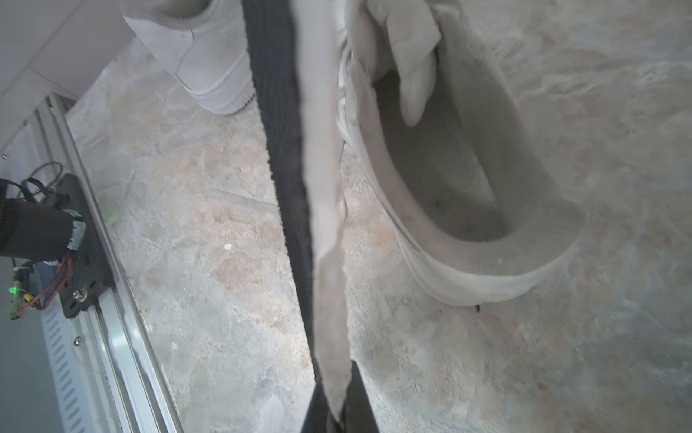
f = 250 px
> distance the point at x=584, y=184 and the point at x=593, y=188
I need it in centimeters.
Roughly 0.6 centimeters.
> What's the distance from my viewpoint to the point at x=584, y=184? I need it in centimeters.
Roughly 19.7 centimeters.
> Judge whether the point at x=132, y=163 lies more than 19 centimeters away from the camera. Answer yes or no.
Yes.
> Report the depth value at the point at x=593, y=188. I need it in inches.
Roughly 7.7 inches.
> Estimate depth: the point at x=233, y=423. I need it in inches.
Roughly 8.4 inches.
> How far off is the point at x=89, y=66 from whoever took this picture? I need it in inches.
Roughly 18.6 inches.
